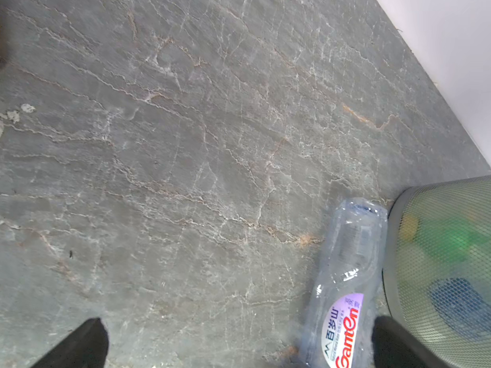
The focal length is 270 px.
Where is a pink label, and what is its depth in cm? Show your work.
Pixel: (341, 324)
Edges: (322, 329), (355, 335)
Size in pixels = sqrt((355 - 322)**2 + (335 - 329)**2) = 34 px
Physical size ~ 2.7 cm
Distance = focal length * physical size / size in pixels = 270 * 2.7 / 34 = 21.4 cm
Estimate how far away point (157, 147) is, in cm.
21.6
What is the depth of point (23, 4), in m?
0.181
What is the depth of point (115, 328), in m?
0.188
